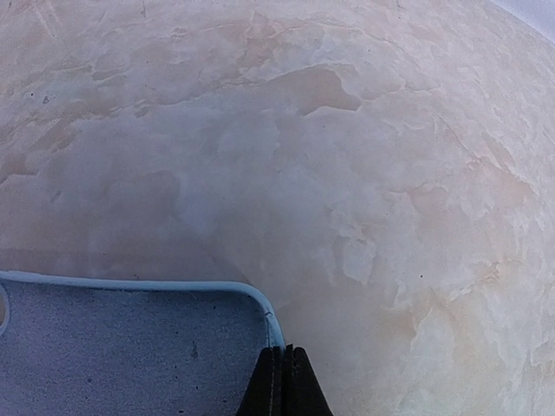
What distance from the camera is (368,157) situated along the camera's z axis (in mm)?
128

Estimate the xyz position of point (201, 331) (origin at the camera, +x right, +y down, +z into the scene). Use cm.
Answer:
(-2.7, 4.3, 10.0)

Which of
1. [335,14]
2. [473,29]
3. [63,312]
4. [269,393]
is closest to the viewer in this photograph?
[269,393]

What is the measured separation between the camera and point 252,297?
106 mm

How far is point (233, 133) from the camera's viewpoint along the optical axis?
4.84 inches

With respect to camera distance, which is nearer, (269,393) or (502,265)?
(269,393)

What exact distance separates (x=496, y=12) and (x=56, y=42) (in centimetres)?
36.5

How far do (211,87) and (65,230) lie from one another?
0.289 ft

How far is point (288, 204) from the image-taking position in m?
0.12

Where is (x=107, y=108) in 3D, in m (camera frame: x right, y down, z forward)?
(-0.078, -0.045, 0.120)

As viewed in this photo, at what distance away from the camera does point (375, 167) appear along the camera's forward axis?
0.417 ft

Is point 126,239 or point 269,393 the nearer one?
point 269,393

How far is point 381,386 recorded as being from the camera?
0.10 metres

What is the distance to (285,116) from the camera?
0.421 feet

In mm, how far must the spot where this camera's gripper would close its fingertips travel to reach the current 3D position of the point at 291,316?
17

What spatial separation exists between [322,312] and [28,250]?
0.12 metres

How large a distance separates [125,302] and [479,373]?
15.4 centimetres

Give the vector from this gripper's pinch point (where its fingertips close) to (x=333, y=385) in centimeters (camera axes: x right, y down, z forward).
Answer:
(1.9, 1.5, 0.5)

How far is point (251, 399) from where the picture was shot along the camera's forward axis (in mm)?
64

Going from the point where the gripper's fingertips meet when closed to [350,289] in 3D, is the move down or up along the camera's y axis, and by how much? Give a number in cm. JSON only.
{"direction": "up", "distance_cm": 2.0}

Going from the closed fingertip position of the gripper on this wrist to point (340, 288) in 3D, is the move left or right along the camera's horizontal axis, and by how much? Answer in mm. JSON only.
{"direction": "right", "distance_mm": 22}

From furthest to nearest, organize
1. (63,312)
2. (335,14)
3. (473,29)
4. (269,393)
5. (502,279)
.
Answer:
(473,29), (335,14), (502,279), (63,312), (269,393)

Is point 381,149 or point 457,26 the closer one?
point 381,149

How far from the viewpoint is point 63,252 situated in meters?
0.10

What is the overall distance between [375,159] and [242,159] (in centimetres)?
5.7

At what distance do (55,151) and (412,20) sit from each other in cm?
22.3

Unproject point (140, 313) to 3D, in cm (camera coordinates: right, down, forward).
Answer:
(-4.9, 3.8, 9.8)
